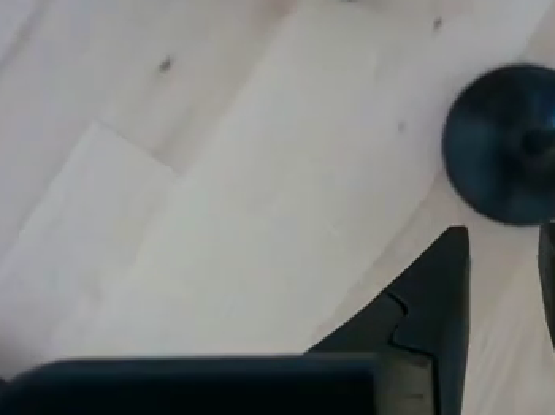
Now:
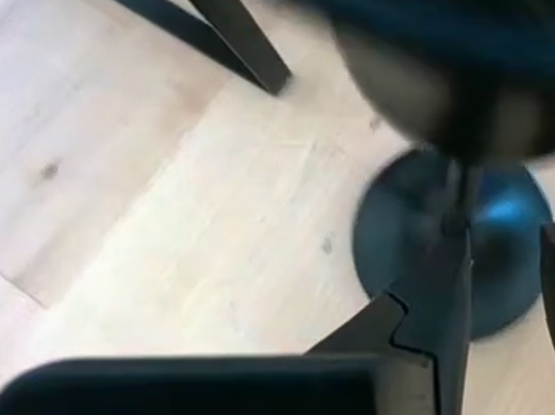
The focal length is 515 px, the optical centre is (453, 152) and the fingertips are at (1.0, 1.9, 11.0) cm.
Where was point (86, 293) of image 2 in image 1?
[210, 163]
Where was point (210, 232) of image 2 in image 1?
[304, 117]
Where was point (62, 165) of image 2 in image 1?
[174, 61]
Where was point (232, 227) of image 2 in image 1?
[323, 112]
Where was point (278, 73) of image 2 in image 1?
out of view
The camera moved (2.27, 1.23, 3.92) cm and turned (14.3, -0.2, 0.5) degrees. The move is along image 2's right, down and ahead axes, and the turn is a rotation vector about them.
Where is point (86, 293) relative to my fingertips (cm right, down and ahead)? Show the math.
Same point in image 1: (210, 163)
Lens distortion: small
Without the rotation = (210, 163) rotated by (-14.3, 0.2, -0.5) degrees = (204, 297)
Disparity in x = 204 - 86 = 118 px
Pixels from centre = 204 - 453 = -249 px
Depth = (focal length × move right - pixels from centre × move ahead) / disparity = (515 × 2.27 - (-249) × 3.92) / 118 = (1169.05 - (-976.08)) / 118 = 2145.13 / 118 = 18.2 cm
Right of the camera ≈ -13.1 cm
Down from the camera ≈ 5.1 cm
From the fingertips = (right, down, depth) - fingertips = (-13.1, 5.1, 18.2) - (1.0, 1.9, 11.0) = (-14.1, 3.2, 7.2) cm
Between the fingers? no
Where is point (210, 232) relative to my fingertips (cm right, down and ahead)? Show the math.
Same point in image 1: (304, 117)
Lens distortion: small
Without the rotation = (304, 117) rotated by (-14.3, 0.2, -0.5) degrees = (304, 248)
Disparity in x = 304 - 210 = 94 px
Pixels from centre = 304 - 453 = -149 px
Depth = (focal length × move right - pixels from centre × move ahead) / disparity = (515 × 2.27 - (-149) × 3.92) / 94 = (1169.05 - (-584.08)) / 94 = 1753.13 / 94 = 18.7 cm
Right of the camera = (x - centre x) × depth / focal length = (210 - 453) × 18.7 / 515 = -8.8 cm
Down from the camera = (y - centre y) × depth / focal length = (232 - 152) × 18.7 / 515 = 2.9 cm
From the fingertips = (right, down, depth) - fingertips = (-8.8, 2.9, 18.7) - (1.0, 1.9, 11.0) = (-9.8, 1.0, 7.7) cm
Between the fingers? no
